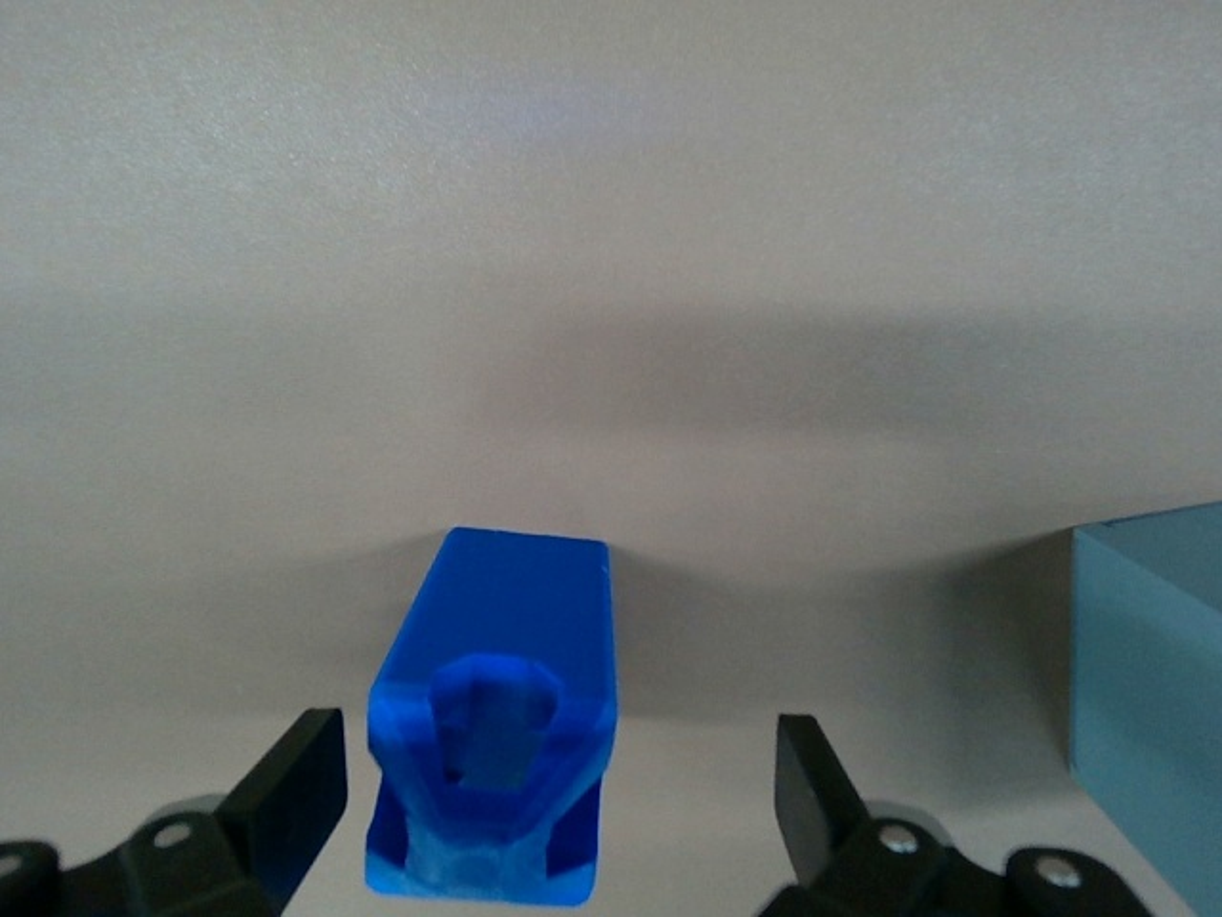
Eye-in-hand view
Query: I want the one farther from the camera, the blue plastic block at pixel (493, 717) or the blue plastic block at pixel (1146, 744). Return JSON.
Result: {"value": "blue plastic block at pixel (1146, 744)"}
